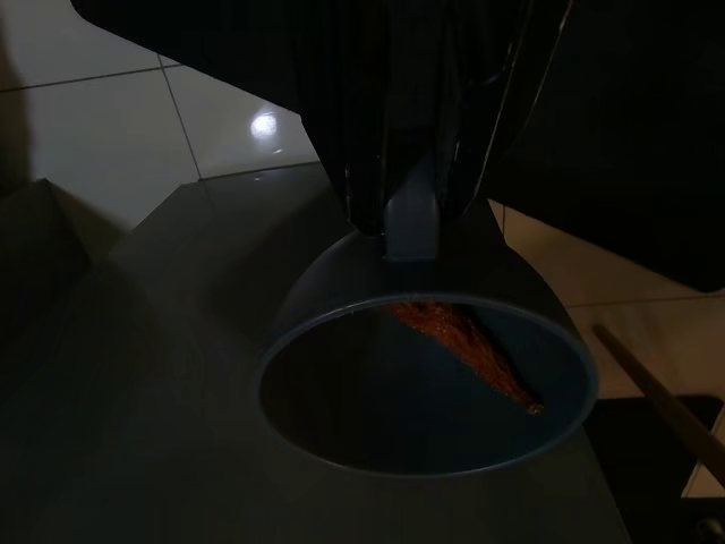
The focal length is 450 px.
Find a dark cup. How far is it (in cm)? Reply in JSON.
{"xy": [358, 390], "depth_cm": 16.8}
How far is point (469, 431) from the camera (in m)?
0.16
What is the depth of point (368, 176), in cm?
7.9
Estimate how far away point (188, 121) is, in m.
0.77
